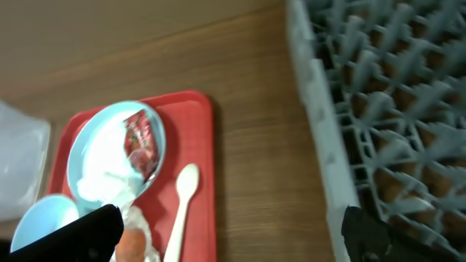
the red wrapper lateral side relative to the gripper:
left
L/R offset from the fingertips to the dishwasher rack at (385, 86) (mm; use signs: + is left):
-209
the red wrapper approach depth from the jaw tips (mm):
261
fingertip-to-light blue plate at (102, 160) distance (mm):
381
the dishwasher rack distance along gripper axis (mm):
243
